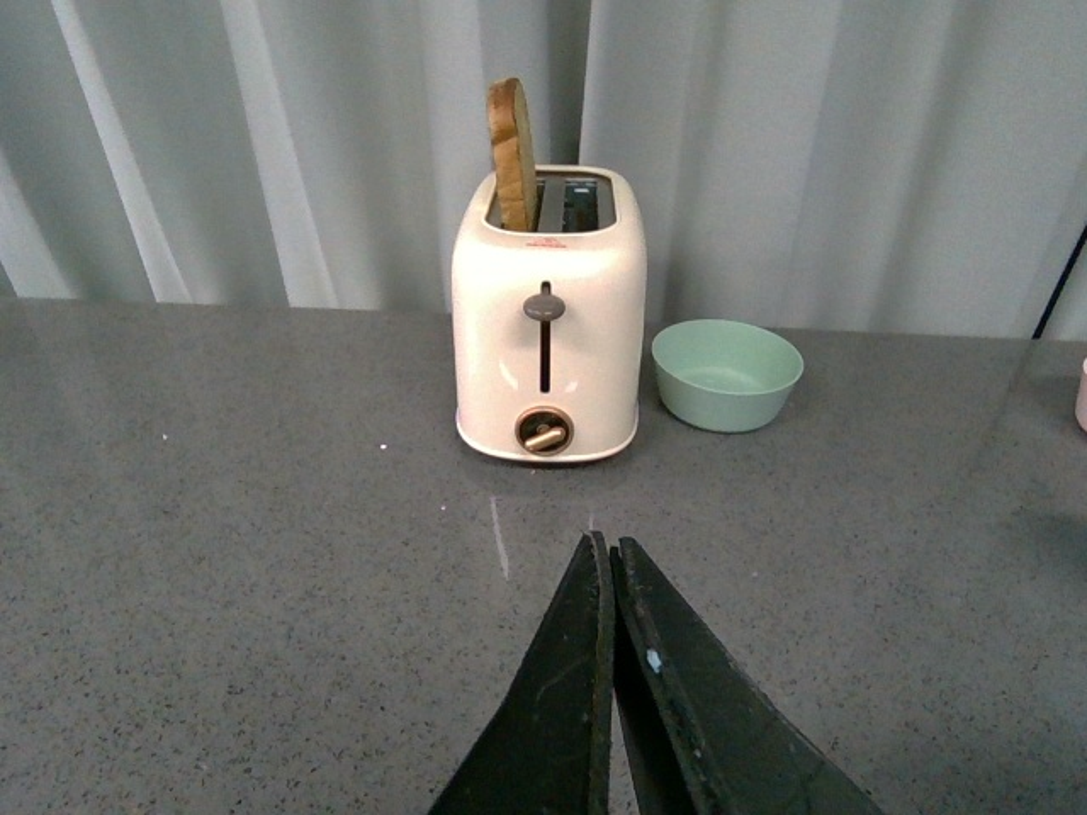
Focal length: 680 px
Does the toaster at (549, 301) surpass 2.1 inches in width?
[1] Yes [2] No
1

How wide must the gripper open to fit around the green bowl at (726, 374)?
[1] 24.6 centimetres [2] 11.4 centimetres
2

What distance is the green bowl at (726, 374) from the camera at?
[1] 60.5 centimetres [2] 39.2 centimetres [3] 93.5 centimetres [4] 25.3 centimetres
1

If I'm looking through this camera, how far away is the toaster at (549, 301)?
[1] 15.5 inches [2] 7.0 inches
1

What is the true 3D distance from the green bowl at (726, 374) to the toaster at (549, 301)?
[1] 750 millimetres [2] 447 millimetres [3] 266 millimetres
3

